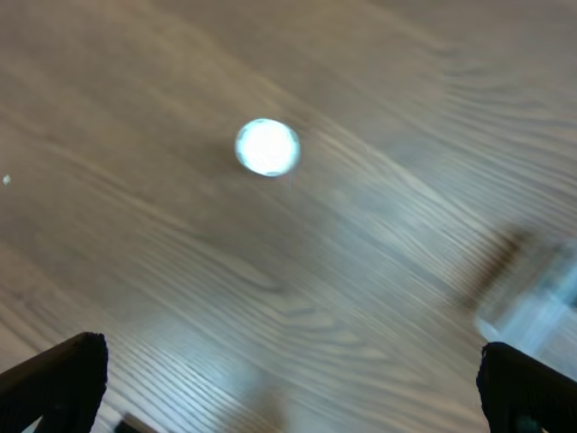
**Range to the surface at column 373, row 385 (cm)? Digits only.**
38.3

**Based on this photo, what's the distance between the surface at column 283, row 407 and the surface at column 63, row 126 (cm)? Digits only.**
35.4

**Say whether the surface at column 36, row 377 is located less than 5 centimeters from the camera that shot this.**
nope

